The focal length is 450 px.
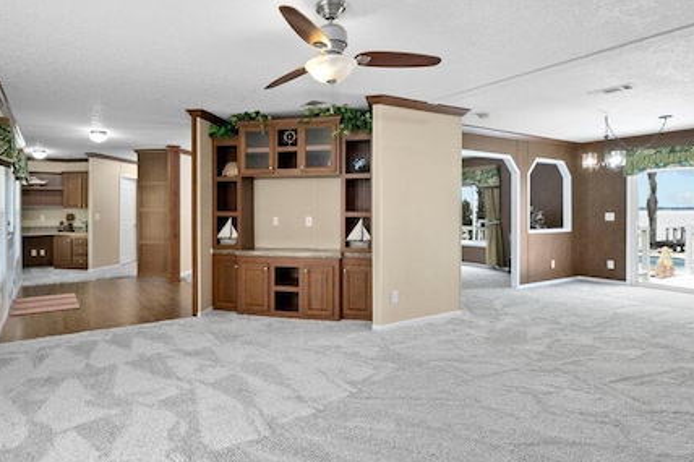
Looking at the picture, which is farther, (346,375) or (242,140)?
(242,140)

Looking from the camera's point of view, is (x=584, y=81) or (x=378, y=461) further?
(x=584, y=81)

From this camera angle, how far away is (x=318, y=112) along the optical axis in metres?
5.29

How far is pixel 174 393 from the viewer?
3.12 metres

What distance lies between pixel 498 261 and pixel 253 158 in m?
6.68

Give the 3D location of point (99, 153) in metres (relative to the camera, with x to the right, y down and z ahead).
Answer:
(-5.19, -1.63, 8.74)

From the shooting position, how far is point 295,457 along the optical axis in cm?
240

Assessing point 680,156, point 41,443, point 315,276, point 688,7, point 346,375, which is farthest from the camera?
point 680,156

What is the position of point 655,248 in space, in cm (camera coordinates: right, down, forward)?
(515, 28, 828)

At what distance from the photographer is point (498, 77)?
4.25m

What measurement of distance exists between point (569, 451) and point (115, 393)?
2.88 m

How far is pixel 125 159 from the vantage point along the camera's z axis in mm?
9492

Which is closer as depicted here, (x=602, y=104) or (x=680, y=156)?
(x=602, y=104)

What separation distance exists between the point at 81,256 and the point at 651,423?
32.3ft

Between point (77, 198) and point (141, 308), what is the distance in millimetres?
5340

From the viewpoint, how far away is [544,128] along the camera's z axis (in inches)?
283

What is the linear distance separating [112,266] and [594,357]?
9.02 m

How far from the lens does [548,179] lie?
368 inches

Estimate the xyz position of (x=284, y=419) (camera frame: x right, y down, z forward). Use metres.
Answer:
(-0.41, 1.18, 2.83)

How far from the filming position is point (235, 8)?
2570 mm

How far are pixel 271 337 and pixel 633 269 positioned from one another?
22.1 ft

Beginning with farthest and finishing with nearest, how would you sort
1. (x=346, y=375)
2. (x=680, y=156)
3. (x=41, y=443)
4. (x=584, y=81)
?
(x=680, y=156) → (x=584, y=81) → (x=346, y=375) → (x=41, y=443)

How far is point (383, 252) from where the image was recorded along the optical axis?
504 centimetres
